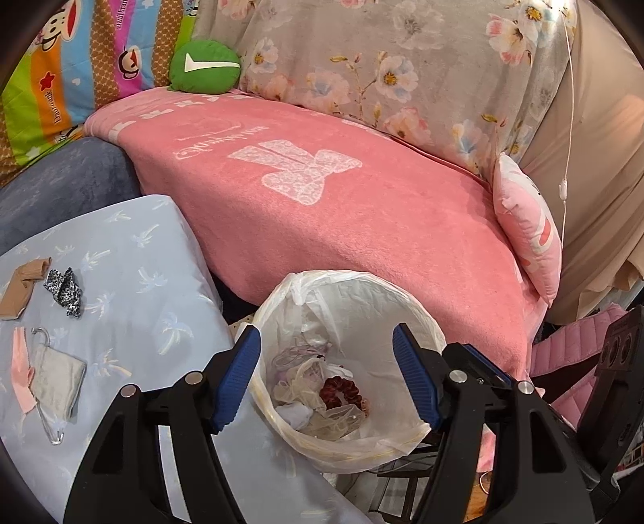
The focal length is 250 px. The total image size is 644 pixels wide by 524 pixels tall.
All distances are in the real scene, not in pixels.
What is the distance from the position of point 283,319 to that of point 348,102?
2.796ft

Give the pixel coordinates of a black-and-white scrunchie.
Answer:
(64, 286)

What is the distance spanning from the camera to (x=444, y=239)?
42.9cm

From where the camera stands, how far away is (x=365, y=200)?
0.44 metres

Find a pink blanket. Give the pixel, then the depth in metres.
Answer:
[343,202], 0.418 metres

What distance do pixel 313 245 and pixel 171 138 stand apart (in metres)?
0.43

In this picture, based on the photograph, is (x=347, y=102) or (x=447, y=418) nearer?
(x=447, y=418)

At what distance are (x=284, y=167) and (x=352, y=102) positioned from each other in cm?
58.3

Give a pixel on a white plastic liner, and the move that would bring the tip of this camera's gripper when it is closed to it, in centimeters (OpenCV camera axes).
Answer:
[362, 277], offset (4.8, -1.5, 21.0)

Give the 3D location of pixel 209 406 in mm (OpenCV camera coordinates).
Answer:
(-40, 48, 67)

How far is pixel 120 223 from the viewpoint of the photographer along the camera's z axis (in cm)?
29.5

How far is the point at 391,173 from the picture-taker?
56.7 centimetres

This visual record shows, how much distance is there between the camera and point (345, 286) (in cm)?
34.7

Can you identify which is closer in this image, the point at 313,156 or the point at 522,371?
the point at 522,371

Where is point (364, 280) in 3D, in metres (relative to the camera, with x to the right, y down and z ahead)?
(0.052, 0.024, 0.344)

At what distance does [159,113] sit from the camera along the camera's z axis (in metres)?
0.54

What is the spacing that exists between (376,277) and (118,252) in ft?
1.25

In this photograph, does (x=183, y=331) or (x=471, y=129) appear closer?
(x=183, y=331)

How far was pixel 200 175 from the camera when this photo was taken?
38.0 cm

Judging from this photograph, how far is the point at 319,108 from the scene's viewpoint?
0.87 meters

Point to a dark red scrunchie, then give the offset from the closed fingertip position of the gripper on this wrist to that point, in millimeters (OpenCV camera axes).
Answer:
[347,391], offset (34, 184, 252)

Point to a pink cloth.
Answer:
(21, 363)

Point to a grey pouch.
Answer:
[56, 379]
